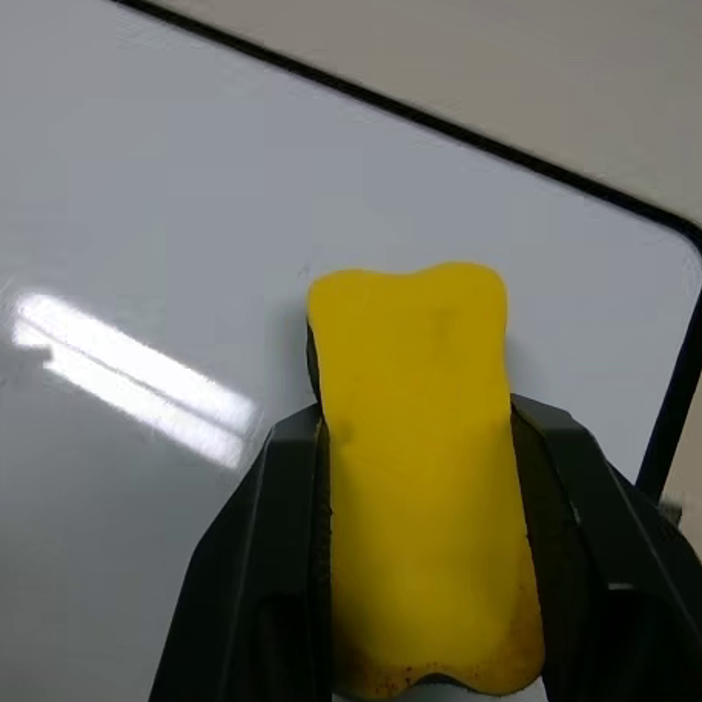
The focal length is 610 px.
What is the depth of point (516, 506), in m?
0.089
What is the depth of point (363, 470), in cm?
9.1
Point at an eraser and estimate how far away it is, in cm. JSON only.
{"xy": [420, 461], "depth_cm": 9.1}
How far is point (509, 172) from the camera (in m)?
0.133
